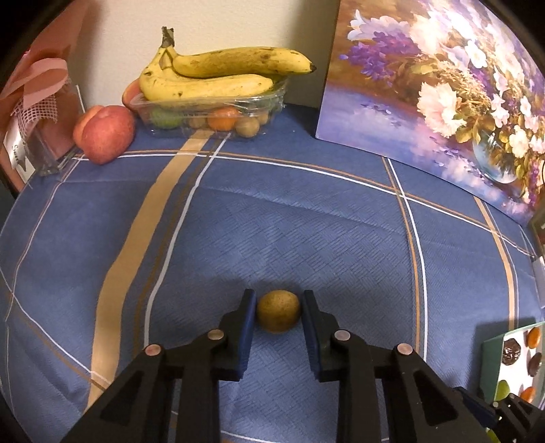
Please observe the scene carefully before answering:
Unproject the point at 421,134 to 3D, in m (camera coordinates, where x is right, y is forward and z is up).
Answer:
(0.184, 0.191, 0.132)

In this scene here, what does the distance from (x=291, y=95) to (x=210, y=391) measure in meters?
0.346

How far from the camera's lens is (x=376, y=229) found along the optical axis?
0.535 ft

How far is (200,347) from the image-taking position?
69mm

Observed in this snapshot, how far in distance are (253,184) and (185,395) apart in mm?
161

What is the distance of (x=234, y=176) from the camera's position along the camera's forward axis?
0.586ft

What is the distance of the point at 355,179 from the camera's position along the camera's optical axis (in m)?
0.193

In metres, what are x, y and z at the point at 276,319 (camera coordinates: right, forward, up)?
(0.001, 0.108, -0.043)

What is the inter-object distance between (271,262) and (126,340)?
11.7 cm

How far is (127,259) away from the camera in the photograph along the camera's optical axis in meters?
0.130

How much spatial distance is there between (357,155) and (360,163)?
0.016 meters

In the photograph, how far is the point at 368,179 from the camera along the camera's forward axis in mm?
195

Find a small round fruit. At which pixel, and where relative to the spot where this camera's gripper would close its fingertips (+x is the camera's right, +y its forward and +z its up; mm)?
[278, 315], offset (2, -23, -6)

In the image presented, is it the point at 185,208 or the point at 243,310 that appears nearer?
the point at 243,310

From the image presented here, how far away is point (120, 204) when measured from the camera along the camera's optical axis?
0.507ft

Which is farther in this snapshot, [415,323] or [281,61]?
[281,61]

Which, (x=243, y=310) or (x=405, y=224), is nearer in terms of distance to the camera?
(x=243, y=310)

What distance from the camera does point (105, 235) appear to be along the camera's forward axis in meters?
0.138
